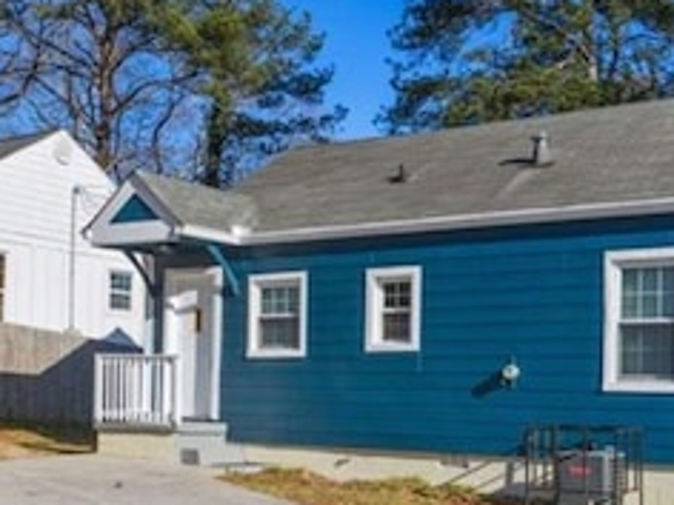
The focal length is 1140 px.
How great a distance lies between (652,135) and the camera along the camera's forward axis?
539 inches

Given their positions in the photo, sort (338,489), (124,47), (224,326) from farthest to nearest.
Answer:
(124,47)
(224,326)
(338,489)

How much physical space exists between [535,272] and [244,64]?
18294 mm

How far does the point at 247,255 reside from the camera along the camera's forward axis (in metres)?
14.8

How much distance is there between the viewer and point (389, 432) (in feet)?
43.9

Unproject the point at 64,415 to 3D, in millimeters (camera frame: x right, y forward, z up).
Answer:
(-4692, 19378, -2800)

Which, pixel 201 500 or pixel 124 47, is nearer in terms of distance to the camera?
pixel 201 500

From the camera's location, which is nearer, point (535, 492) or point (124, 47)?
point (535, 492)

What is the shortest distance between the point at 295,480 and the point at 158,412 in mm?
2494

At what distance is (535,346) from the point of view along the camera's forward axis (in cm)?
1257

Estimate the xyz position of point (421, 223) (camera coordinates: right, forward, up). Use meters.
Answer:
(0.97, 13.34, 0.31)

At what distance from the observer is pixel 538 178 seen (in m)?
13.5

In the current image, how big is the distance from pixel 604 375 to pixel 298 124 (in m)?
21.8

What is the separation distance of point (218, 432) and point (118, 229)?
2902 mm

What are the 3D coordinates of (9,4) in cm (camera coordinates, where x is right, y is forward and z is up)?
(-814, 2913, 611)

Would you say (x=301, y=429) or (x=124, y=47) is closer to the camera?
(x=301, y=429)

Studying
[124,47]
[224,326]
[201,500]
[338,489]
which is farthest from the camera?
[124,47]

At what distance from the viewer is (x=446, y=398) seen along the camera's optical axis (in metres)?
13.1

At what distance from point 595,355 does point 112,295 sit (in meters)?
13.8

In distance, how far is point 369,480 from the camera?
43.9ft

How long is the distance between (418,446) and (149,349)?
4204 mm

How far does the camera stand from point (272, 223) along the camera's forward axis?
14.7 metres

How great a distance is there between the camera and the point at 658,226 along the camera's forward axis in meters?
12.0
